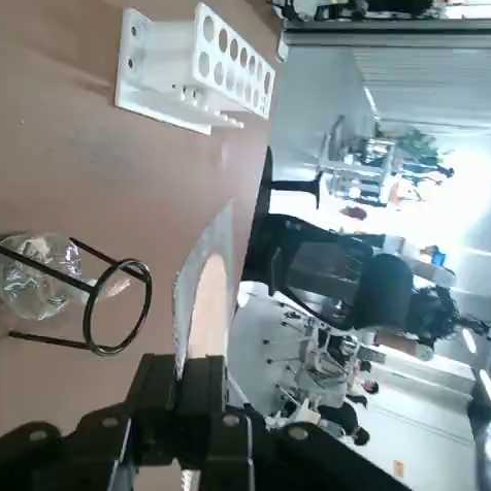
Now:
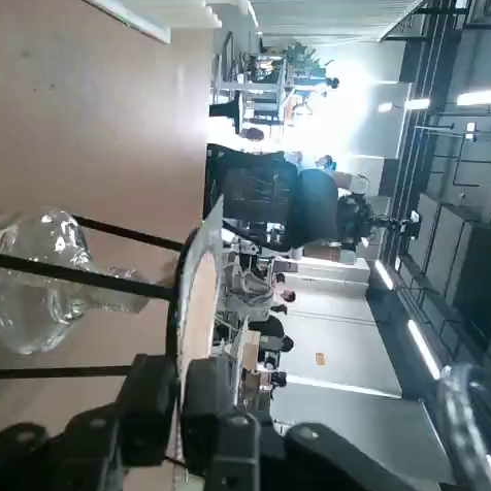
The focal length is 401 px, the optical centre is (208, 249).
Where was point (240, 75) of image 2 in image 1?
[349, 156]
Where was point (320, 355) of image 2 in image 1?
[399, 465]
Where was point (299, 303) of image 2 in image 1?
[383, 399]
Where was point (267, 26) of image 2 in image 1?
[385, 112]
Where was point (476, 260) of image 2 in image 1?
out of view
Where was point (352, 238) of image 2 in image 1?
[429, 333]
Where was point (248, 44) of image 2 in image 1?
[361, 128]
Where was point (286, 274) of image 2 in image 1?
[373, 364]
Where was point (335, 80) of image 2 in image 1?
[451, 171]
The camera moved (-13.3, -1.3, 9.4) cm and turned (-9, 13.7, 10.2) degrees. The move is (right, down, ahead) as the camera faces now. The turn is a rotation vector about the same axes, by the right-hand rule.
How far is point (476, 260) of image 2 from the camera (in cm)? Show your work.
Match in image 1: out of view, so can't triangulate
Depth ≈ 492.9 cm
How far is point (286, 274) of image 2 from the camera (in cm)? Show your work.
Match in image 1: (373, 364)
Lens distortion: small
Without the rotation = (373, 364) rotated by (9, -13.7, -10.2) degrees = (277, 273)
Parallax in x = 277 - 286 = -9 px, too small to triangulate
Depth ≈ 687.8 cm
